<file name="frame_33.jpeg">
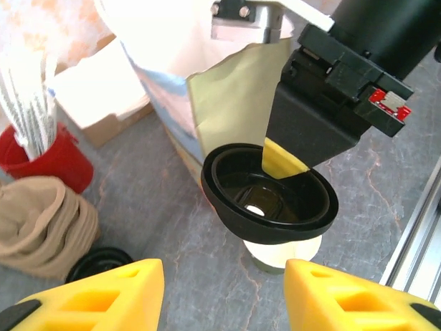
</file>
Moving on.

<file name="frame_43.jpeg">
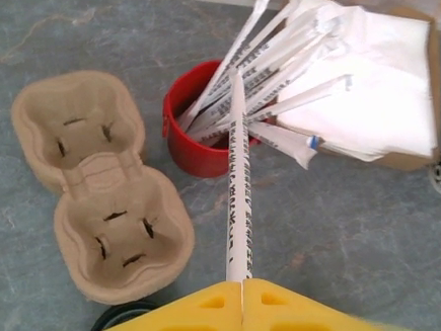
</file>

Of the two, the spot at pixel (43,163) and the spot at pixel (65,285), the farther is the spot at pixel (65,285).
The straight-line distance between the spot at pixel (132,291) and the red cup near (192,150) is 137 mm.
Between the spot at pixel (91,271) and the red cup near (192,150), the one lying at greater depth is the red cup near (192,150).
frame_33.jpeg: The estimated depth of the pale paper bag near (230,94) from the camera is 265 mm.
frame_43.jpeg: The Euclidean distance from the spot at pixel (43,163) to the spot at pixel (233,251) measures 279 mm.
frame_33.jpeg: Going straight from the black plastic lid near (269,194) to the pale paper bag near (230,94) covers 107 mm.
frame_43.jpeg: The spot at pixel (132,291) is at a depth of 321 mm.
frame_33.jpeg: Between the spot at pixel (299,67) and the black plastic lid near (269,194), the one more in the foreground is the spot at pixel (299,67).
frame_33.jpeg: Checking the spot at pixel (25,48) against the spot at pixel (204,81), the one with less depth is the spot at pixel (204,81).
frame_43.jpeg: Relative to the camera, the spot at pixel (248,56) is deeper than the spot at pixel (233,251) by 262 mm.
